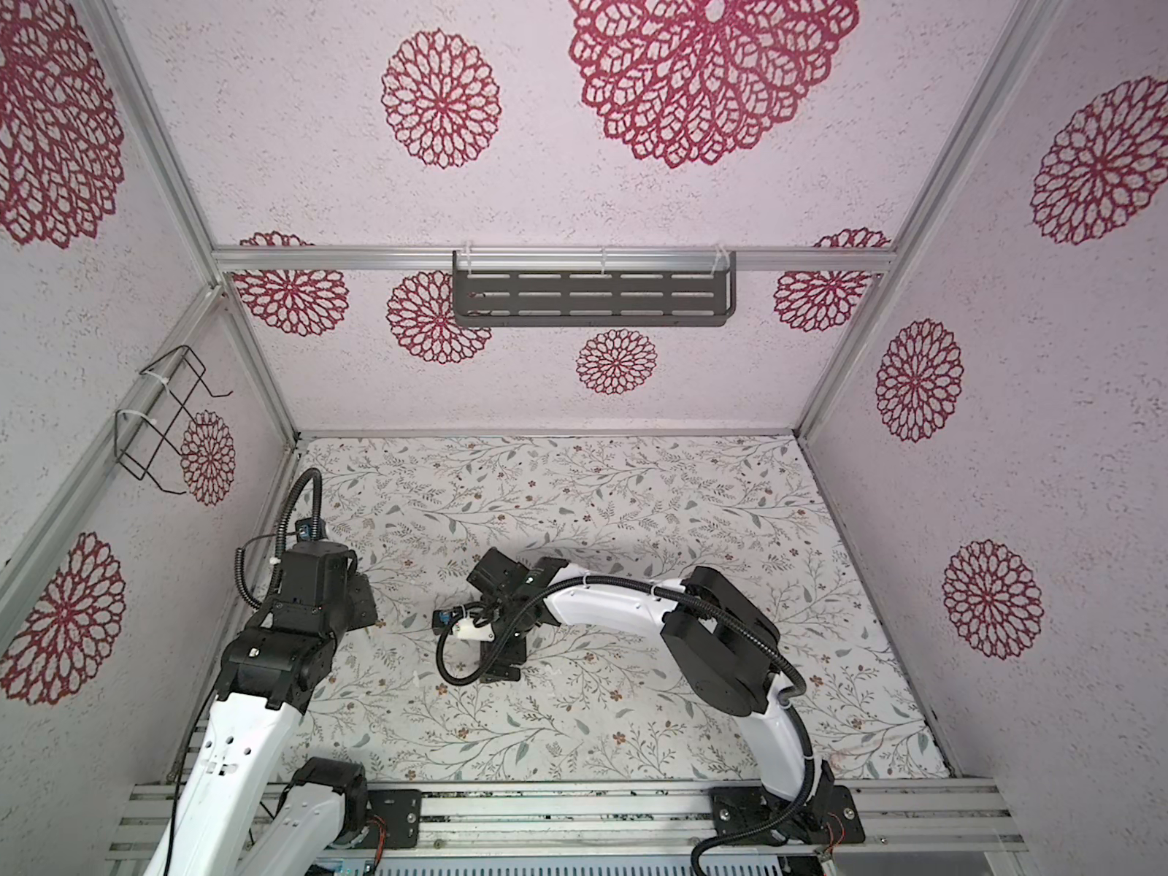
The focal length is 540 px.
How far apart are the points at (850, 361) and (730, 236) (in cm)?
38.6
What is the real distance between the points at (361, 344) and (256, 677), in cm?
77.4
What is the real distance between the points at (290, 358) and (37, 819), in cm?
81.3
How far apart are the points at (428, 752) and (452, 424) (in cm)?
70.9
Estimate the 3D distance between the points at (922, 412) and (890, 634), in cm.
39.8
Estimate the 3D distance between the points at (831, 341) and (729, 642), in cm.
82.1
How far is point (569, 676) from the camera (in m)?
0.887
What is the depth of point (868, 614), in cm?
95.8
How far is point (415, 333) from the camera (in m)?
1.089
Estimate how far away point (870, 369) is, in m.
1.062
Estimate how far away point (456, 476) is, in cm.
116.1
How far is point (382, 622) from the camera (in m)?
0.943
